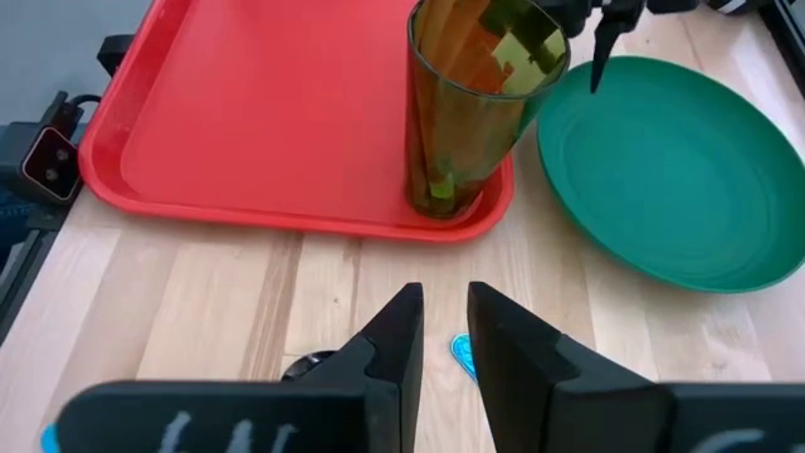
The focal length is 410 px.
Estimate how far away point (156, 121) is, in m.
0.358
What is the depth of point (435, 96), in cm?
21.3
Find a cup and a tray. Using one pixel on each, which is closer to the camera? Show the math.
Cup: at (487, 44), depth ≈ 25.5 cm
Tray: at (244, 132), depth ≈ 36.2 cm
Compare the depths: 25.5 < 36.2
Closer to the camera: cup
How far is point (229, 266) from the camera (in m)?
0.307
